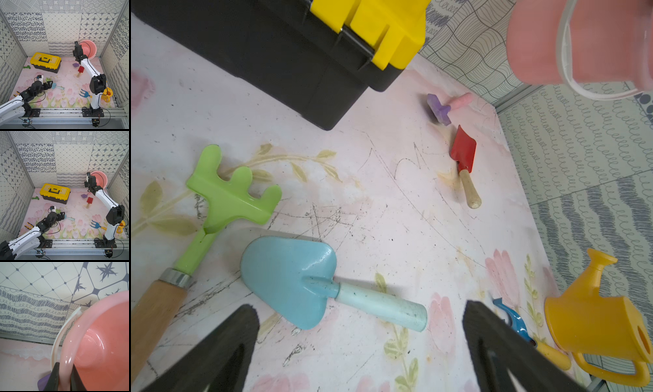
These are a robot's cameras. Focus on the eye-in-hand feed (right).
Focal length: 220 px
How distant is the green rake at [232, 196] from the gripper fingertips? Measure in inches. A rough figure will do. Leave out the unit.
6
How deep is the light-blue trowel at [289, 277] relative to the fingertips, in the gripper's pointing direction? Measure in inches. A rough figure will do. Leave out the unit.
3
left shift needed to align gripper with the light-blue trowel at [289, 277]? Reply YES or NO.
YES
